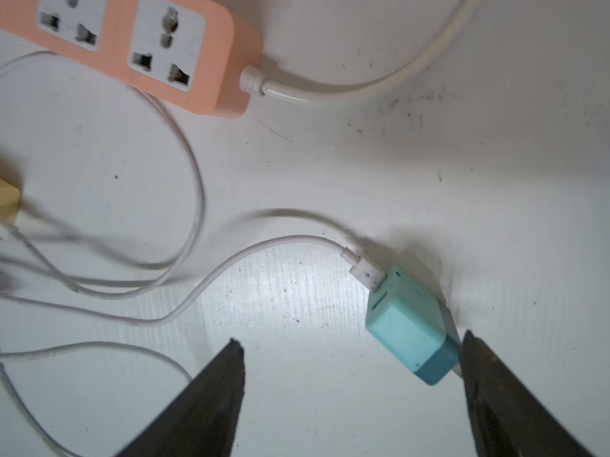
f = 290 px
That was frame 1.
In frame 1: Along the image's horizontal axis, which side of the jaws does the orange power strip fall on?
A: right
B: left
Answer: B
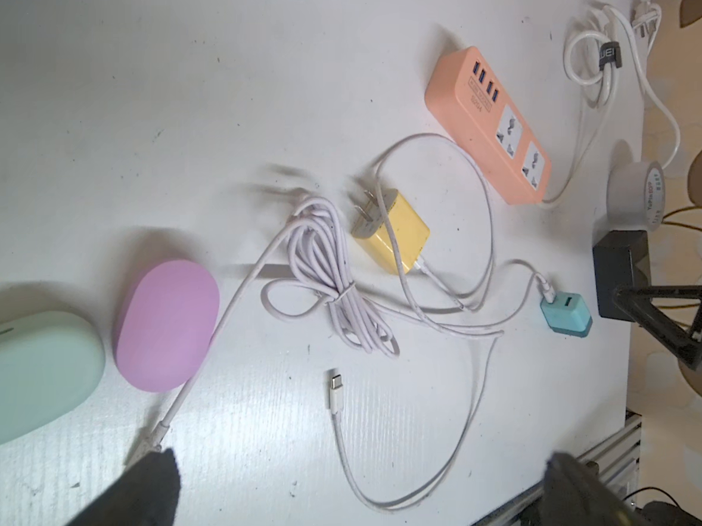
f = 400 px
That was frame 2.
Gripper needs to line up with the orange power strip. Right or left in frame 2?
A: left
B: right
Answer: B
